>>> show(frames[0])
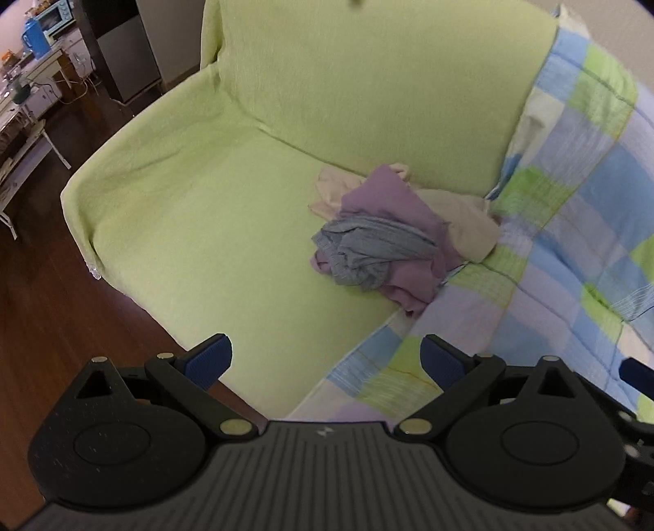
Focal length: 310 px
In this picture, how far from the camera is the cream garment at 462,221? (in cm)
Roughly 54.7 centimetres
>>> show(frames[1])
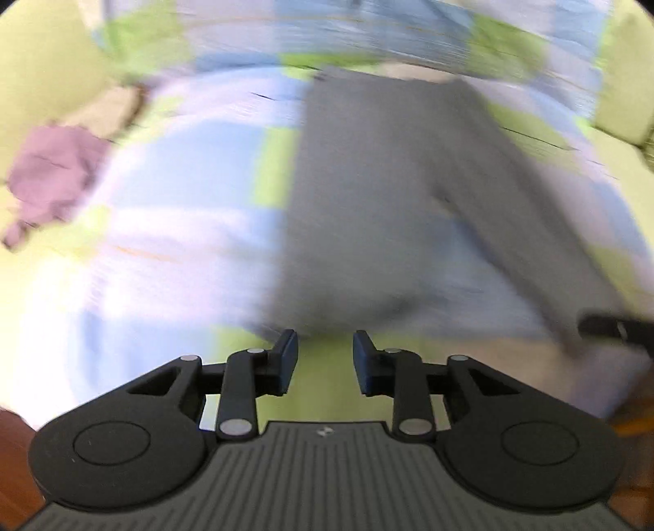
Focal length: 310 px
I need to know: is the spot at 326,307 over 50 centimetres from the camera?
No
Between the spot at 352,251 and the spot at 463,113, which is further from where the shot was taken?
The spot at 463,113
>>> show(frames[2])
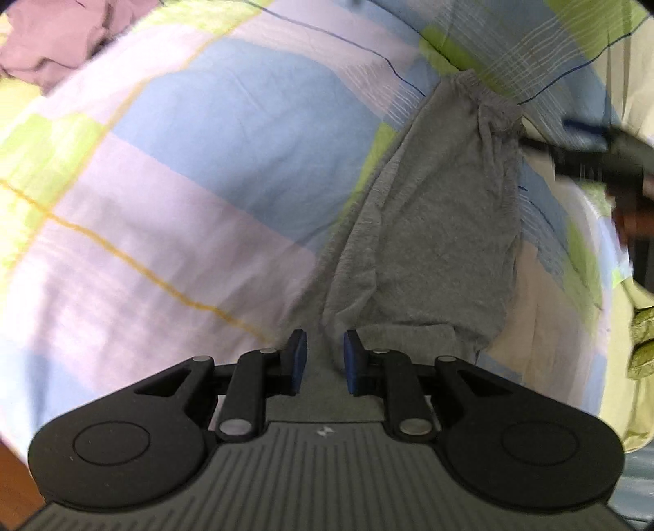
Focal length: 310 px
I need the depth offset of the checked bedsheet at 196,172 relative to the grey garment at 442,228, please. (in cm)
Roughly -5.9 centimetres
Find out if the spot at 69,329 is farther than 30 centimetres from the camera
No
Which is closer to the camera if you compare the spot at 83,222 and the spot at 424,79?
The spot at 83,222
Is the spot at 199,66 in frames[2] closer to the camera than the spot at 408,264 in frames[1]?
Yes
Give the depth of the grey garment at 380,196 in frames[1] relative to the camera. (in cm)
Roughly 28.3 centimetres
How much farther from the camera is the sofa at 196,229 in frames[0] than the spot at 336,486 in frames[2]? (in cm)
56.5 centimetres
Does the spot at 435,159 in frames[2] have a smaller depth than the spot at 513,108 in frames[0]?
Yes
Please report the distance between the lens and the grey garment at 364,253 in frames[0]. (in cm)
Roughly 54.6 centimetres
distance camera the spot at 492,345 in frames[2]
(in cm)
Roughly 21.7 centimetres
